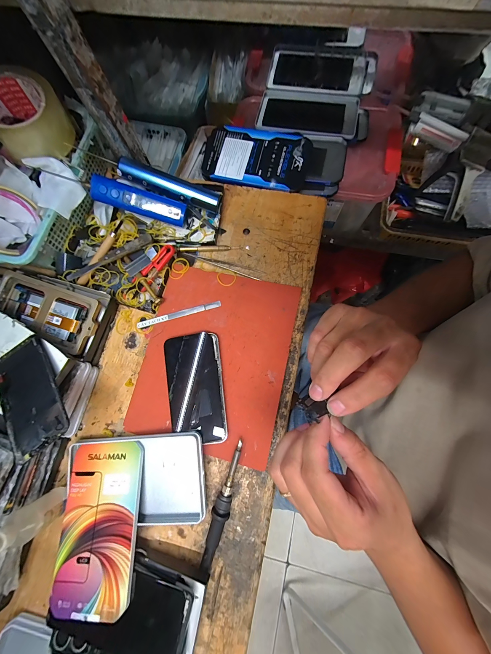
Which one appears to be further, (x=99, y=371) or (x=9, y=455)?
(x=99, y=371)

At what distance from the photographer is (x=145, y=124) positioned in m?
0.56

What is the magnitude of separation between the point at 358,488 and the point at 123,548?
0.913 feet

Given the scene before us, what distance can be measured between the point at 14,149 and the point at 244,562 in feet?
2.00

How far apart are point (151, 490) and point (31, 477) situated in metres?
0.14

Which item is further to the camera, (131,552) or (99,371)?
(99,371)

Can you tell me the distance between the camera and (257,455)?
0.31m

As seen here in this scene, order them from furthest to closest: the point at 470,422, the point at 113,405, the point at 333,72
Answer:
the point at 333,72 → the point at 113,405 → the point at 470,422

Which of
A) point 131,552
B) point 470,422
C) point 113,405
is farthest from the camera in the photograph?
point 113,405

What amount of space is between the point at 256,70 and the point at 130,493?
74.6 centimetres

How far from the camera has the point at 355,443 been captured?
0.616 ft

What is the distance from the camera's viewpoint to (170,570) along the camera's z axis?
272mm

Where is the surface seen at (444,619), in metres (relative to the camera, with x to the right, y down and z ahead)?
(0.175, 0.258, 0.210)

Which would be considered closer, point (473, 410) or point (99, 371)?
point (473, 410)

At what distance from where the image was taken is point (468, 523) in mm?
213

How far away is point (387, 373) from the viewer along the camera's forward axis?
178mm

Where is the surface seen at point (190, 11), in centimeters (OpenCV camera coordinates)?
(-5.0, -28.6, 21.6)

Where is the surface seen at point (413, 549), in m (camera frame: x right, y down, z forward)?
(0.139, 0.185, 0.198)

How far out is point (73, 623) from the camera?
259 millimetres

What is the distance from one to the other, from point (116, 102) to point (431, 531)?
617 mm

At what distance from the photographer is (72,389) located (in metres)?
0.31

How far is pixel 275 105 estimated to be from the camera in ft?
1.47

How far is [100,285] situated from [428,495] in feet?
1.66
